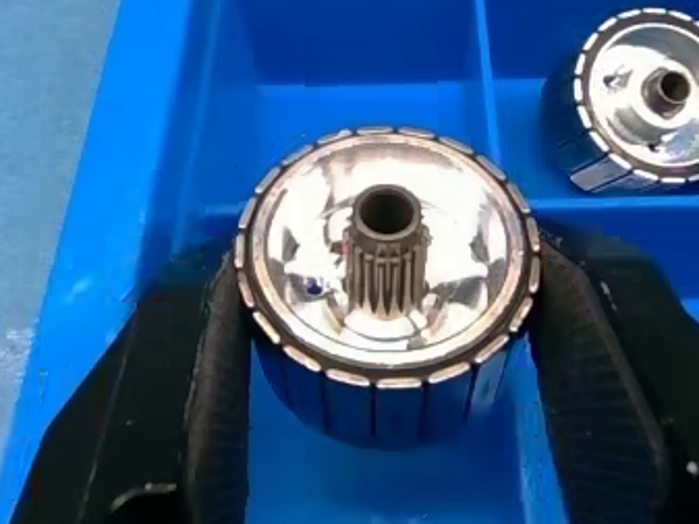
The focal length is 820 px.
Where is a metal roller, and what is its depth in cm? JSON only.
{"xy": [384, 255], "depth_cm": 9.1}
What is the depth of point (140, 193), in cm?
11.8
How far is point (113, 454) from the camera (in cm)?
6.6
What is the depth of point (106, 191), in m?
0.119
